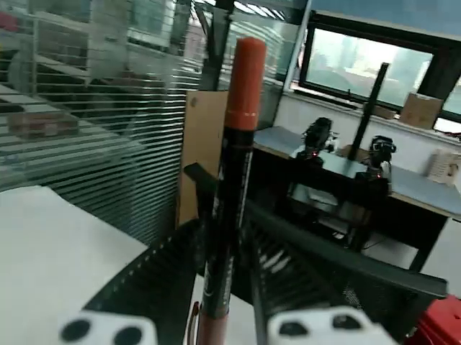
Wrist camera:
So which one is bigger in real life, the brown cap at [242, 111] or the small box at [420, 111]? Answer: small box
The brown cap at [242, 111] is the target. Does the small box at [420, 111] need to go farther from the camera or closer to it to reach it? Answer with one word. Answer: closer
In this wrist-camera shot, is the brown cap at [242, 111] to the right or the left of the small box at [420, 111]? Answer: left
